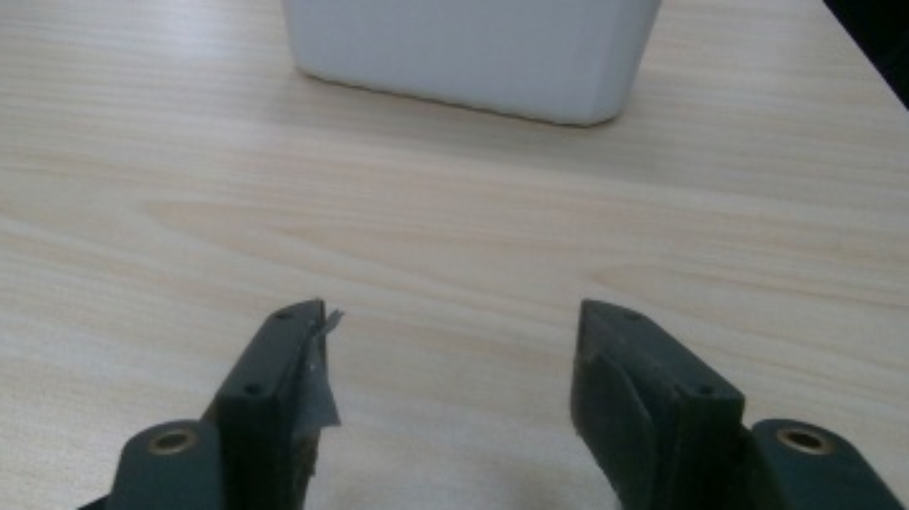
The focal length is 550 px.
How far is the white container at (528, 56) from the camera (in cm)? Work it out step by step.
True size ~ 13.6 cm
Edge pixels: (296, 61), (637, 61)
Size in the image = 637 - 296 = 341 px
Distance from the camera = focal length * true size / size in the image = 550 * 13.6 / 341 = 21.9 cm
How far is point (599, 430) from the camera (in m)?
0.088
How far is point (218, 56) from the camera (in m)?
0.257
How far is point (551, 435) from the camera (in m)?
0.131
